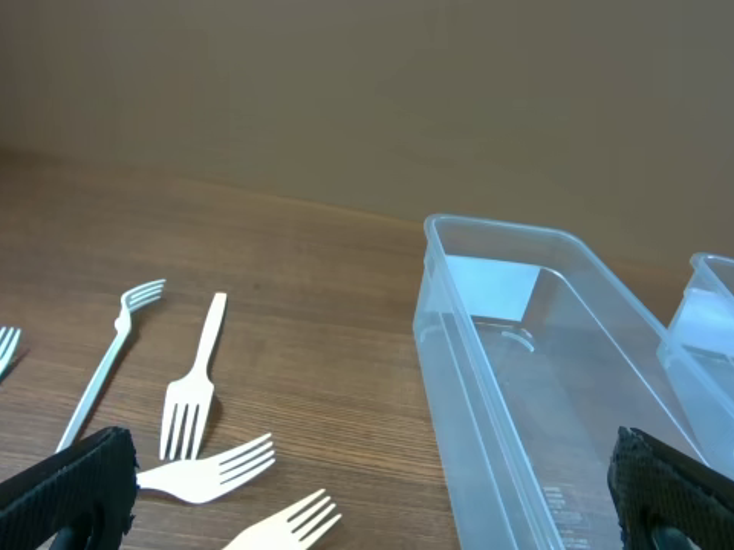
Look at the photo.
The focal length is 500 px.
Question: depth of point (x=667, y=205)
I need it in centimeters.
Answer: 58.5cm

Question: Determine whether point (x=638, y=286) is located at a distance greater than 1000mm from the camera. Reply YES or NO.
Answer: NO

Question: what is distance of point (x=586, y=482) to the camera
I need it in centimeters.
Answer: 31.0cm

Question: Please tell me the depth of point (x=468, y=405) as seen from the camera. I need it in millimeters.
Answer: 251mm

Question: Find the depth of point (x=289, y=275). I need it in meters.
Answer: 0.468m

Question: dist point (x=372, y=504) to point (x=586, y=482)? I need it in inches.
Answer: 5.5in

